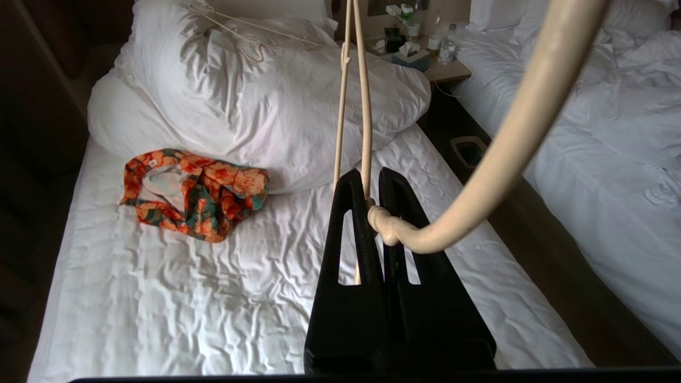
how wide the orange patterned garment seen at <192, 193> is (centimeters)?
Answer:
around 22.3cm
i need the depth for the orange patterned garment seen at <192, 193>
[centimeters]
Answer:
around 93.2cm
